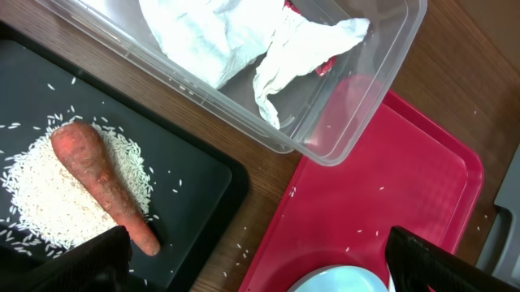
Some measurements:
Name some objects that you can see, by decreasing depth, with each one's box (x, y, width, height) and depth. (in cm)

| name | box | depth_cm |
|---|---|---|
| red tray | [240, 92, 243, 200] | 37.0 |
| clear plastic container | [37, 0, 390, 166] | 30.3 |
| black tray | [0, 22, 249, 269] | 28.7 |
| white cloth | [254, 7, 116, 122] | 27.9 |
| white rice | [2, 123, 150, 126] | 24.4 |
| white cloth | [140, 0, 144, 88] | 23.9 |
| orange carrot | [51, 122, 109, 134] | 21.5 |

